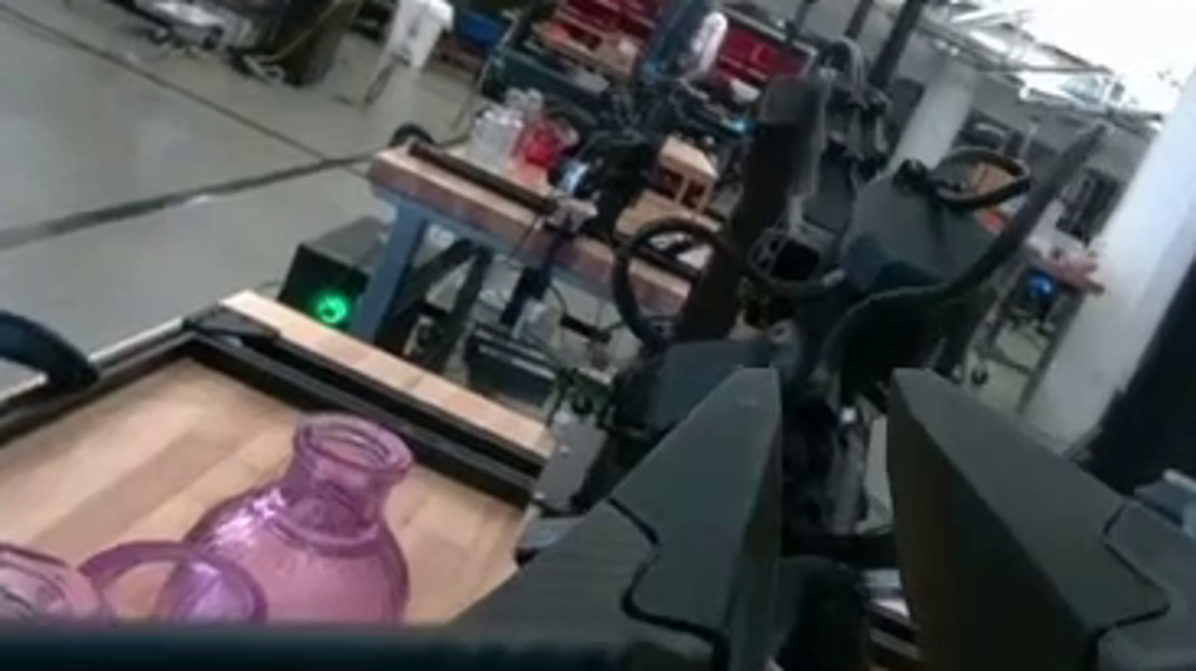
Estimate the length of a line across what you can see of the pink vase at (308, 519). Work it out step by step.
Actual size: about 4.2 cm
Endpoints: (203, 519), (382, 519)
Size in the image = 382 - 203 = 179 px
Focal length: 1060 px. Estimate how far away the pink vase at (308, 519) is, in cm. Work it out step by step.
Depth = focal length * actual size / size in the image = 1060 * 4.2 / 179 = 24.9 cm
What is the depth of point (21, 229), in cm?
295.0
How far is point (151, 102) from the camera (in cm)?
460.8
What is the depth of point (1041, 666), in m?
0.067
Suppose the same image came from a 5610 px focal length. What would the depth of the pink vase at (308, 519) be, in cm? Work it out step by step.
Depth = focal length * actual size / size in the image = 5610 * 4.2 / 179 = 131.6 cm
